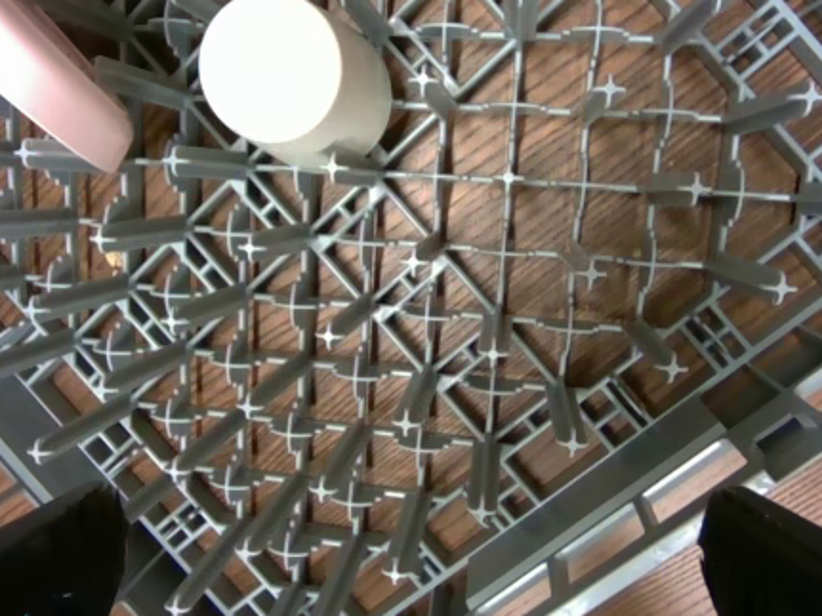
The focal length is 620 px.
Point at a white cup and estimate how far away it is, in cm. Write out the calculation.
Position in the image: (292, 73)
Opposite edges: (257, 143), (332, 19)
Size in pixels = sqrt((332 - 257)^2 + (143 - 19)^2) = 145 px
Real size: about 5.6 cm
Depth = focal length * real size / size in pixels = 620 * 5.6 / 145 = 23.9 cm
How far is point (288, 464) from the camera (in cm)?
38.3
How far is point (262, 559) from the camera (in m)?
0.39
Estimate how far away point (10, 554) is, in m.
0.07
